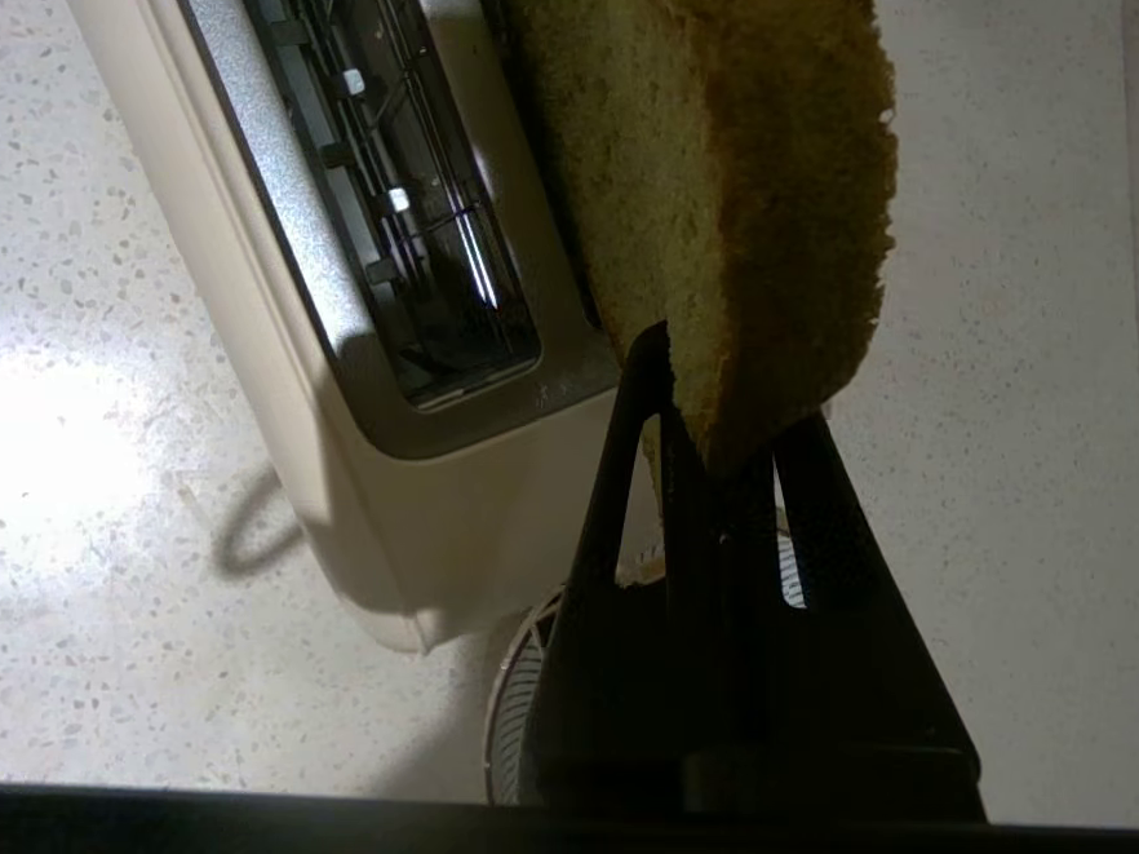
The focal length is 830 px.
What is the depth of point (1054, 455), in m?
0.46
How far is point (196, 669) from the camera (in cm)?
30.4
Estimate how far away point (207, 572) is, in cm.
30.2
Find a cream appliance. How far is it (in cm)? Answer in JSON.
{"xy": [293, 38], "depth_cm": 15.0}
